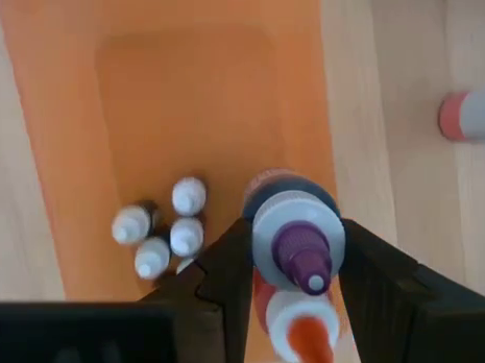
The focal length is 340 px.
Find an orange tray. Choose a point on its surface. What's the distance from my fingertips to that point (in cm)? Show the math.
Where the fingertips would meet: pixel (294, 246), depth ≈ 10.9 cm
Orange tray: pixel (171, 88), depth ≈ 20.1 cm
Ahead = object depth - fingertip depth = 20.1 - 10.9 = 9.2 cm
Right of the fingertips ≈ -6.4 cm
Down from the fingertips ≈ -7.9 cm
Distance = sqrt(ahead^2 + right^2 + down^2) = sqrt(9.2^2 + (-6.4)^2 + (-7.9)^2) = 13.7 cm
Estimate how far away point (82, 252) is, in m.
0.209
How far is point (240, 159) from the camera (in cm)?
21.2
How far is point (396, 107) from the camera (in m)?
0.219
